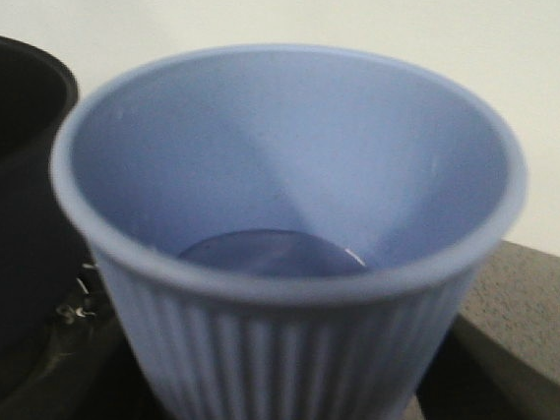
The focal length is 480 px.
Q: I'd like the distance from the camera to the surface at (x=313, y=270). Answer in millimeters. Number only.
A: 146
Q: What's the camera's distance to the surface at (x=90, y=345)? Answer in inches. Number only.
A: 3.9
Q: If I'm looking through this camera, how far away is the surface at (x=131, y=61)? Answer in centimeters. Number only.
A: 45.4
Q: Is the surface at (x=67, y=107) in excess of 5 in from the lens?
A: Yes
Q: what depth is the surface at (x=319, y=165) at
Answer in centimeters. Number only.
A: 14.3
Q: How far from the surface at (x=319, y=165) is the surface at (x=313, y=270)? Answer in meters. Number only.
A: 0.032
